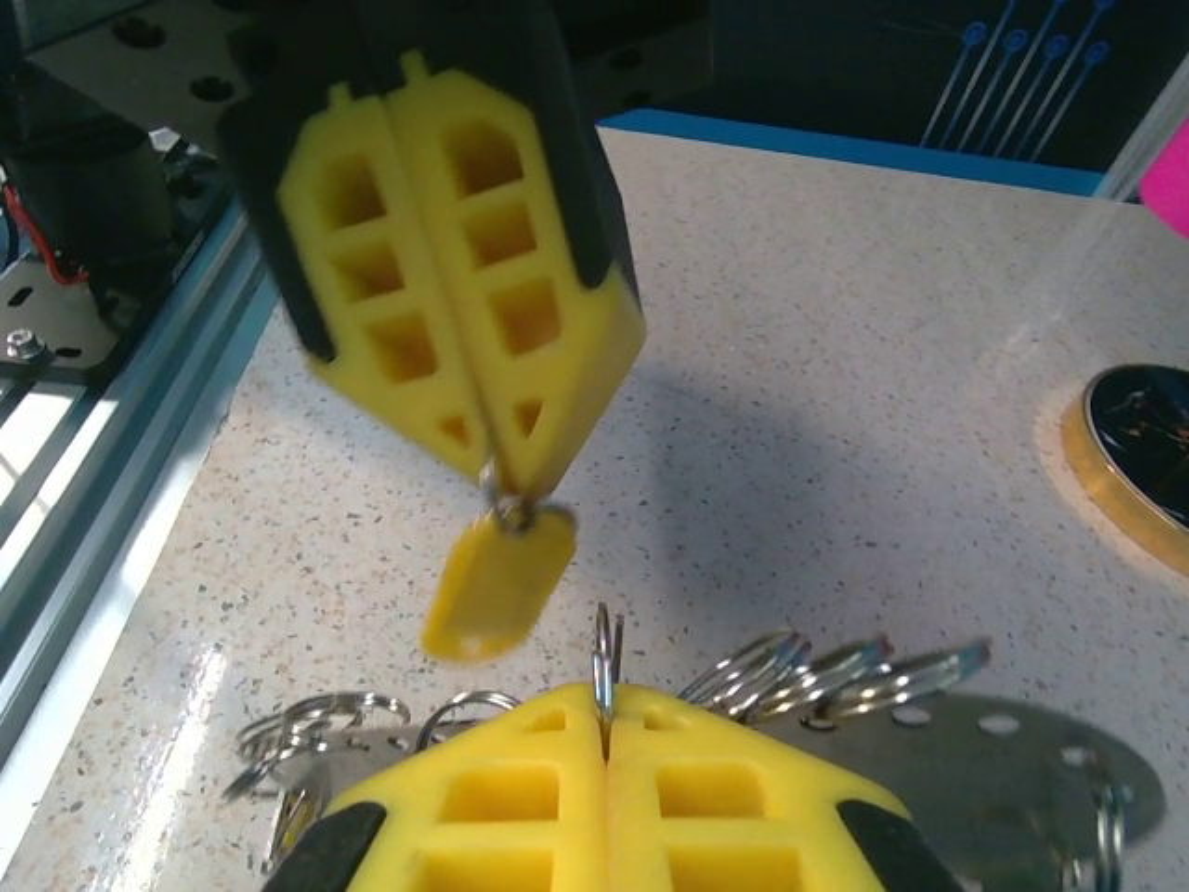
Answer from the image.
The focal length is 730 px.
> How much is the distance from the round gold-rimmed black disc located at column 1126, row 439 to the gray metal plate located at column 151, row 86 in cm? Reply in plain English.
A straight line from the round gold-rimmed black disc located at column 1126, row 439 to the gray metal plate located at column 151, row 86 would be 43.6 centimeters long.
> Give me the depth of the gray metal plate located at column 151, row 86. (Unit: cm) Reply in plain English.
The image puts the gray metal plate located at column 151, row 86 at a depth of 11.4 centimeters.
